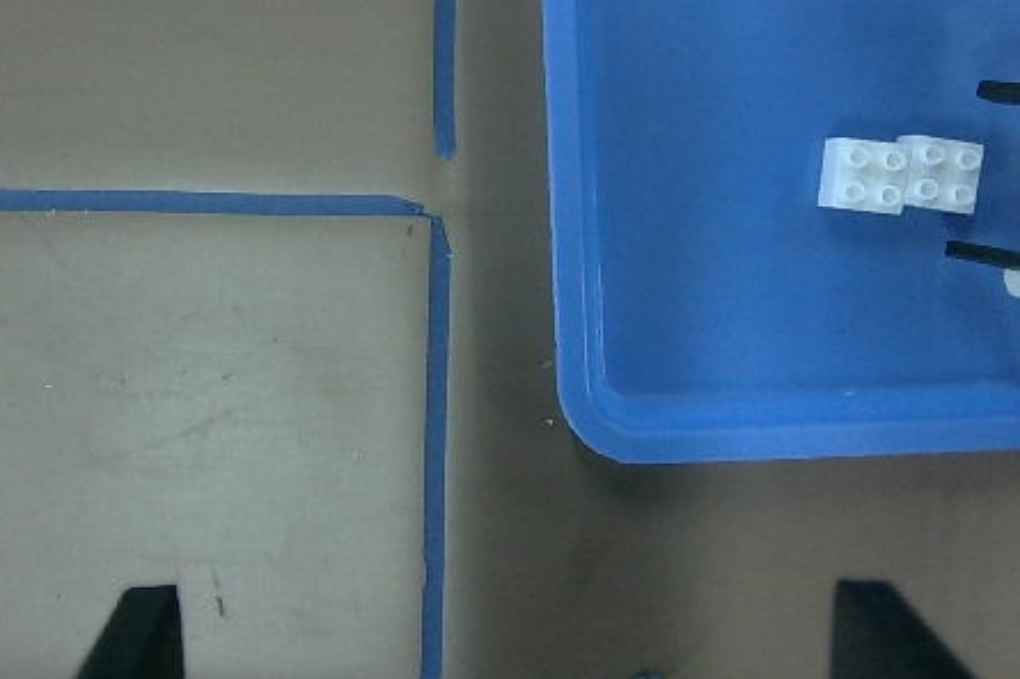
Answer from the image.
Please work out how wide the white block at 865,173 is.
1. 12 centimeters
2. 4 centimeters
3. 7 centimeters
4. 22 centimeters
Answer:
2
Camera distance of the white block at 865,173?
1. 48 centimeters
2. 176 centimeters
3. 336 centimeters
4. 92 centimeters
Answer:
1
